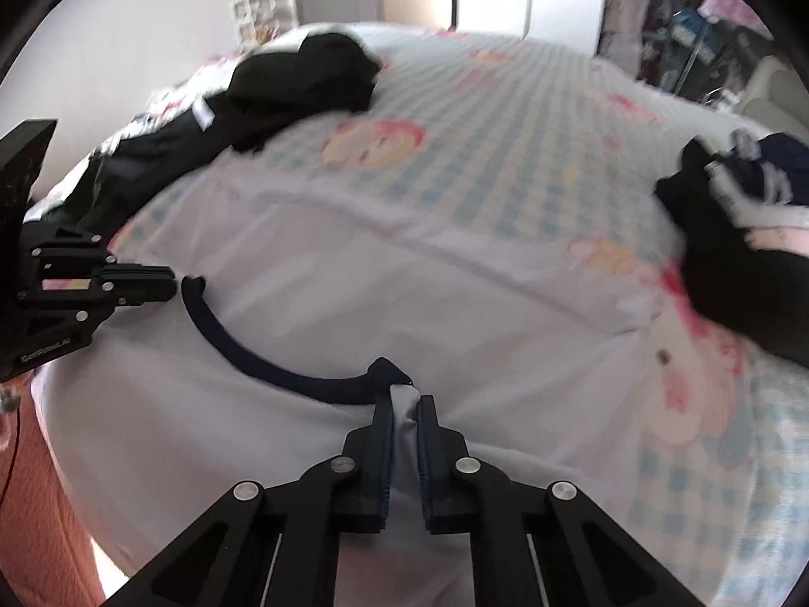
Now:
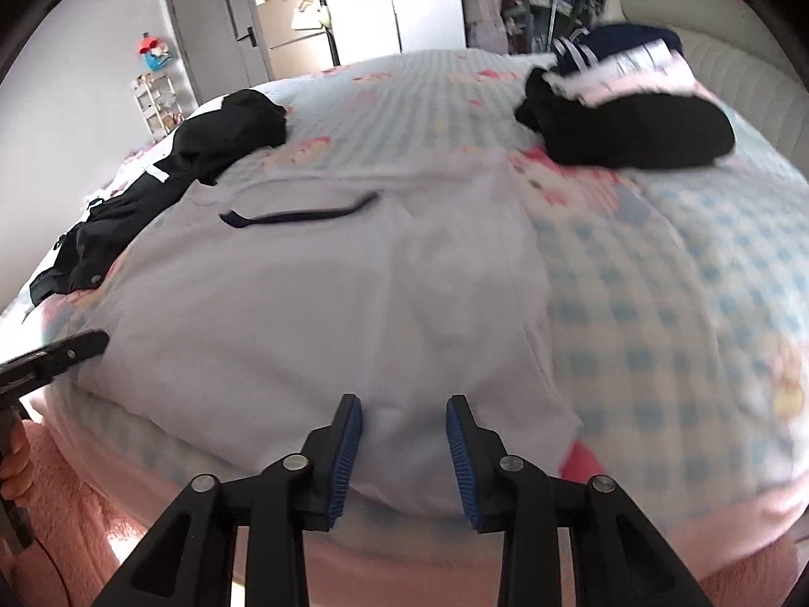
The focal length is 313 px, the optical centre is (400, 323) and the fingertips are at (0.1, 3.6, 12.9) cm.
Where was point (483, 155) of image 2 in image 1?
[624, 283]
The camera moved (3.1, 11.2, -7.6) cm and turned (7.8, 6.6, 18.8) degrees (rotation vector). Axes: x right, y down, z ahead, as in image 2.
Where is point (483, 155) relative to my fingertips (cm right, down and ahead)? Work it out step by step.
In image 1: (624, 283)
Lens distortion: too large to triangulate
Depth ~ 24.5 cm
Right of the camera ~ 7.5 cm
Down from the camera ~ -15.1 cm
From the fingertips = (right, down, depth) - fingertips = (7.5, -15.1, 24.5) - (0.1, 3.6, 12.9) = (7.4, -18.7, 11.6) cm
Between the fingers? no
